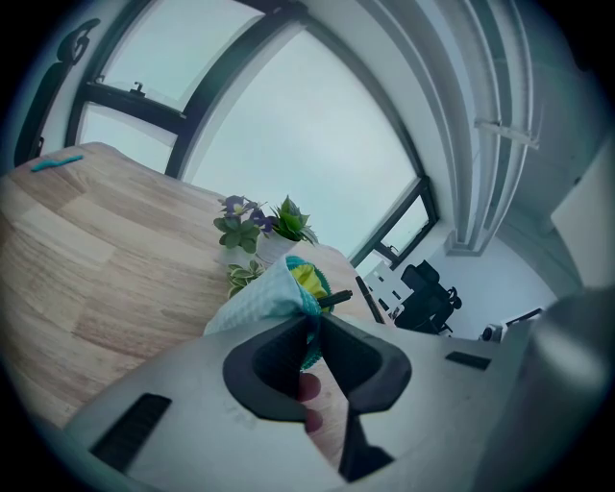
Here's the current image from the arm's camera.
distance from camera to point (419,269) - 1.40 metres
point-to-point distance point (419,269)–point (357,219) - 0.96 metres
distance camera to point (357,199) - 1.16 metres
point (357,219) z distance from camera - 1.29 metres
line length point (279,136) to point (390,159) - 0.91 metres
